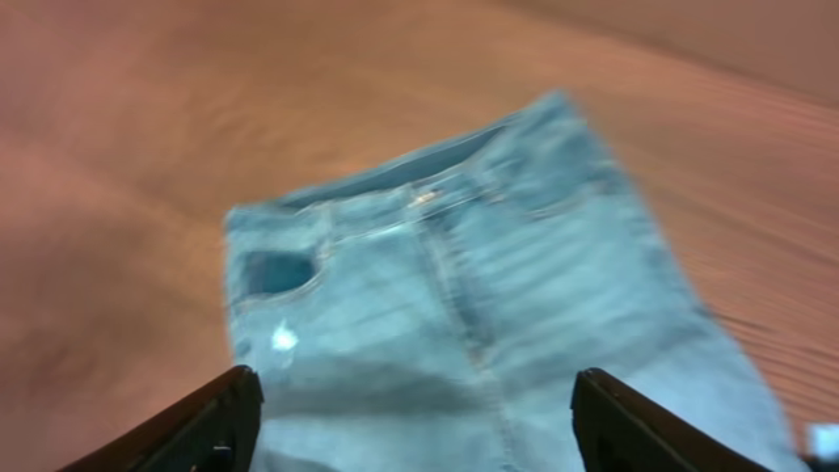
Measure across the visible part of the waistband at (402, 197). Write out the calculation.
Physical span ≈ 32.2 cm
Edge pixels: (286, 240), (579, 133)
Apparent span = √((579 − 286)² + (240 − 133)²) = 312 px
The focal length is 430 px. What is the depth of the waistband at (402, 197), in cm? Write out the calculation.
Depth = focal length × physical span / apparent span = 430 × 32.2 / 312 = 44.4 cm
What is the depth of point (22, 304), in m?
0.43
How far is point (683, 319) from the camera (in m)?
0.39
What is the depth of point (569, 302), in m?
0.40
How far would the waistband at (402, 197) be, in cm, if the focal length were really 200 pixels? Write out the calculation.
Depth = focal length × physical span / apparent span = 200 × 32.2 / 312 = 20.6 cm
